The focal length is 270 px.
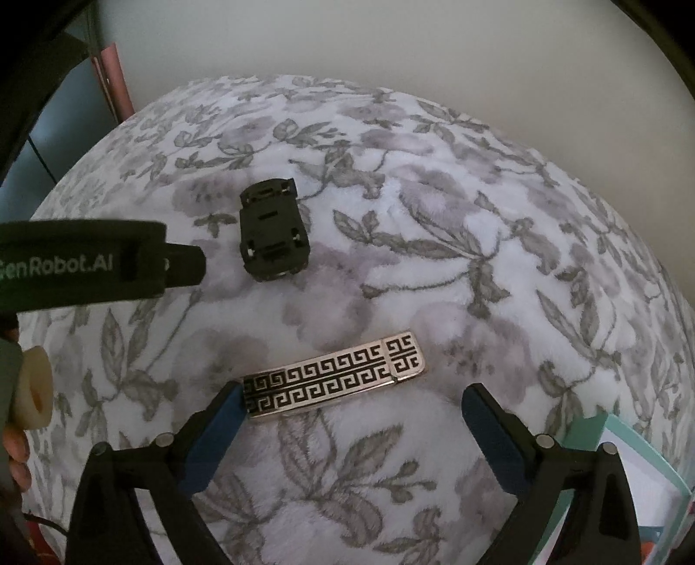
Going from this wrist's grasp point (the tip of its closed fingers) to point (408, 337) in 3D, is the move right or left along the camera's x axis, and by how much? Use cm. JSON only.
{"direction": "right", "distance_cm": 2.3}

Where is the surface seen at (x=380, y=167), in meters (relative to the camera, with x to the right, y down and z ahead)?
(0.022, -0.108, 0.187)

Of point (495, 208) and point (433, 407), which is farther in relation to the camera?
point (495, 208)

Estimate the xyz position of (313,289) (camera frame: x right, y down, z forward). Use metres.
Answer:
(-0.021, -0.009, 0.141)

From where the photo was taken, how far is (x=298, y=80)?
30.1 centimetres

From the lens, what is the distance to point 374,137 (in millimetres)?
209

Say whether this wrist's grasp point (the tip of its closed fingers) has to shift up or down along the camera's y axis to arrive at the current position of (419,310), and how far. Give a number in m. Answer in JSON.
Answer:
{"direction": "up", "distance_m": 0.034}

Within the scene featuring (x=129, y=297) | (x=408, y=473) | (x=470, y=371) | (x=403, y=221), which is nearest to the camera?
(x=129, y=297)

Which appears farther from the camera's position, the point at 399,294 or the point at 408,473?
the point at 399,294

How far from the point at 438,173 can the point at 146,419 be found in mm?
261

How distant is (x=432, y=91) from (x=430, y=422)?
392 mm

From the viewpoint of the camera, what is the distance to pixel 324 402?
0.104 meters

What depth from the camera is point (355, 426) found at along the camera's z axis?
0.112m

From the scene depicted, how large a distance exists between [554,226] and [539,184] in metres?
0.060

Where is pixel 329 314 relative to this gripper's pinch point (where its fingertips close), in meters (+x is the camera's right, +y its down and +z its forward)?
(-0.013, -0.033, 0.006)

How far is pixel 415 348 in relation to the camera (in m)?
0.113

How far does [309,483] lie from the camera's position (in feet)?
0.328

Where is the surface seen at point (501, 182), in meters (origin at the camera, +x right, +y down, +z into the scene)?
(0.129, -0.107, 0.187)

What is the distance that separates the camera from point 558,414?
0.359ft

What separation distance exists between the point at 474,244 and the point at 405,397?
0.101m

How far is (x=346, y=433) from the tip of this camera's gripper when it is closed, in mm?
28

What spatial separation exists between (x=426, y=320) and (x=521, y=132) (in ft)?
1.055

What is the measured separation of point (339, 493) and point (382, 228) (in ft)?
0.480

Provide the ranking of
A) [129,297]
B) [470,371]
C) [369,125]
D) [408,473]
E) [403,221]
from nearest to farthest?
[129,297] < [408,473] < [470,371] < [403,221] < [369,125]

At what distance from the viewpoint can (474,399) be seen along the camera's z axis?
96mm

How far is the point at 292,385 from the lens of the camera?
0.347ft

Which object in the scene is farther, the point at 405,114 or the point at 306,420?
the point at 405,114
